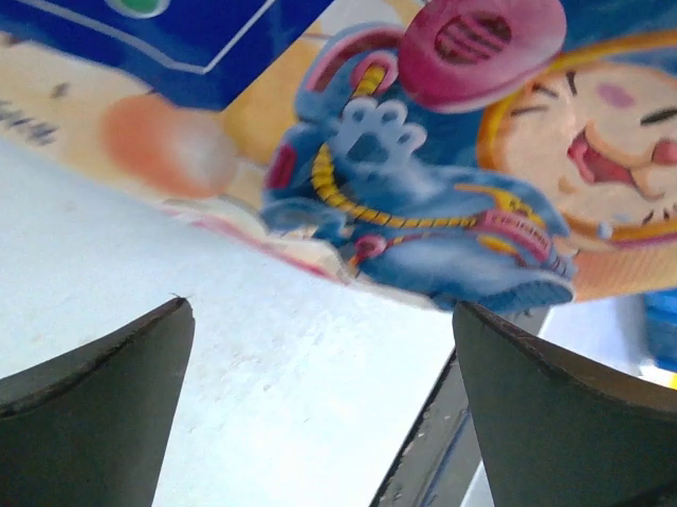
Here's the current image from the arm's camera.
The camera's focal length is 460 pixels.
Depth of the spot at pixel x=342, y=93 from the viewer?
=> 11.1 centimetres
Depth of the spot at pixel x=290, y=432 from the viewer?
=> 31.2 centimetres
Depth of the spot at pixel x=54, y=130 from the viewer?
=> 11.7 centimetres
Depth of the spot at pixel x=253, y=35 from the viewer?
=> 9.7 centimetres
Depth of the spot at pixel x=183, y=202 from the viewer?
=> 14.7 centimetres
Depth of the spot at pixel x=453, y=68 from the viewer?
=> 10.4 centimetres
